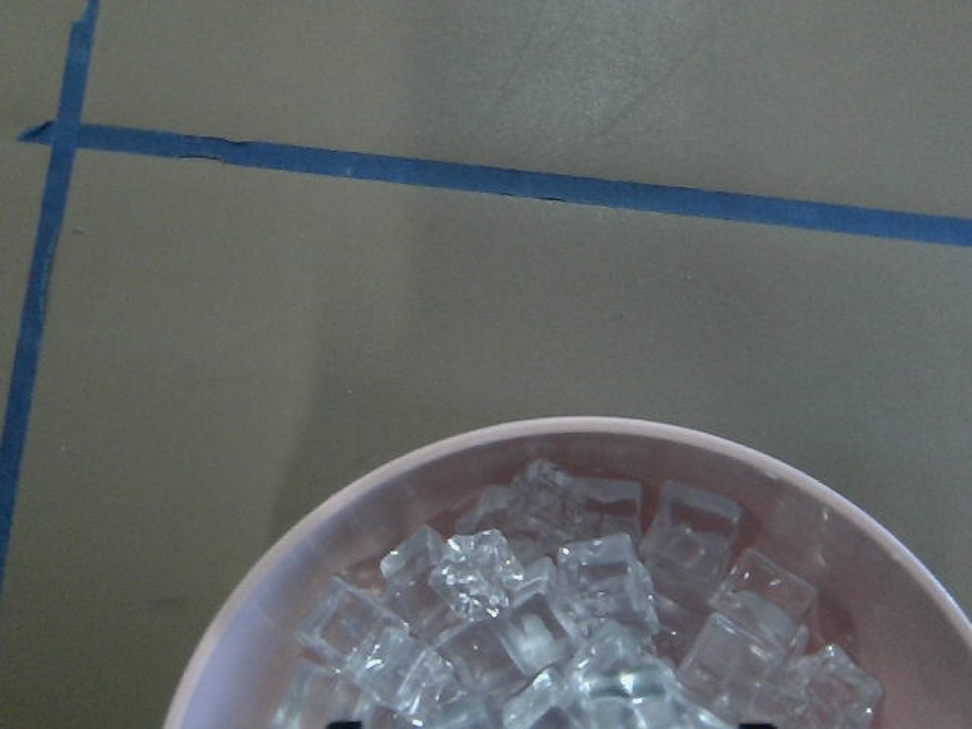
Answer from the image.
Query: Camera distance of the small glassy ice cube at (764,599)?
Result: 19.8 centimetres
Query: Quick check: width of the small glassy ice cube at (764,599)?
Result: 2.3 centimetres
